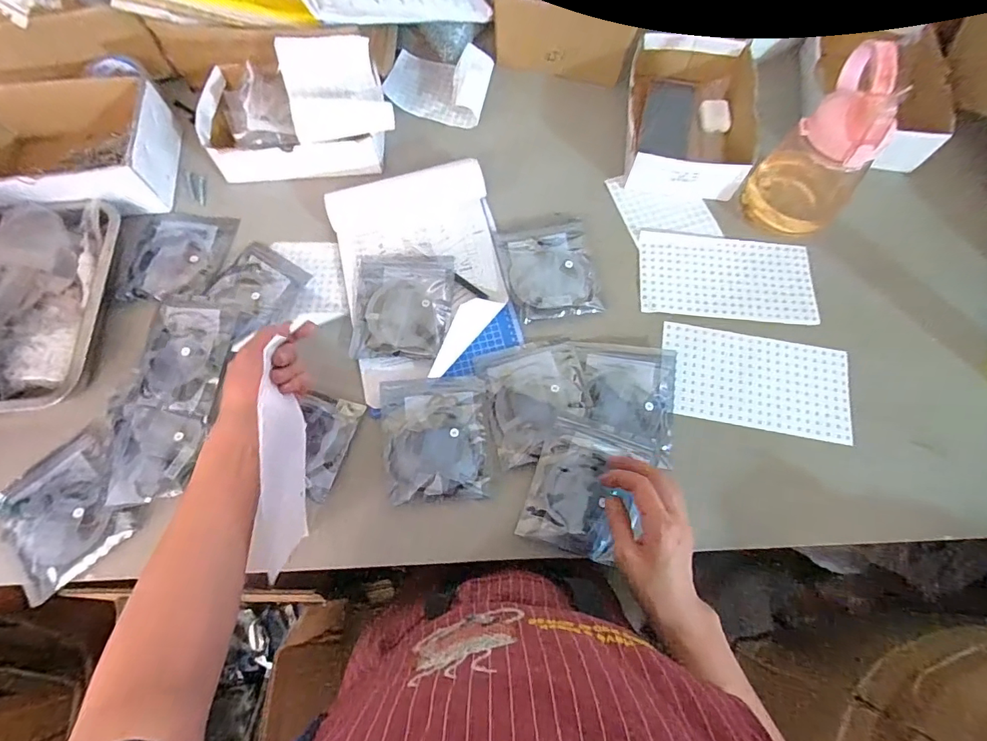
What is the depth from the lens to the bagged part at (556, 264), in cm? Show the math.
Opposite edges: (538, 225), (559, 318)
Physical size across the view ≈ 13.1 cm
Size in the image = √((559 - 538)² + (318 - 225)²) = 95 px
Focal length ≈ 470 px
Depth = focal length · physical size / size in the image = 470 · 13.1 / 95 = 64.8 cm
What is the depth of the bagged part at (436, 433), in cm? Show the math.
Opposite edges: (436, 379), (436, 500)
Physical size across the view ≈ 14.5 cm
Size in the image = 500 - 379 = 121 px
Depth = focal length · physical size / size in the image = 470 · 14.5 / 121 = 56.3 cm
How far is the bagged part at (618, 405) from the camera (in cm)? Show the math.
Opposite edges: (660, 348), (660, 467)
Physical size across the view ≈ 14.5 cm
Size in the image = 467 - 348 = 119 px
Depth = focal length · physical size / size in the image = 470 · 14.5 / 119 = 57.3 cm
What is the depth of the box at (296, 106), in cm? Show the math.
Opposite edges: (195, 113), (394, 113)
Physical size across the view ≈ 28.5 cm
Size in the image = 394 - 195 = 199 px
Depth = focal length · physical size / size in the image = 470 · 28.5 / 199 = 67.3 cm
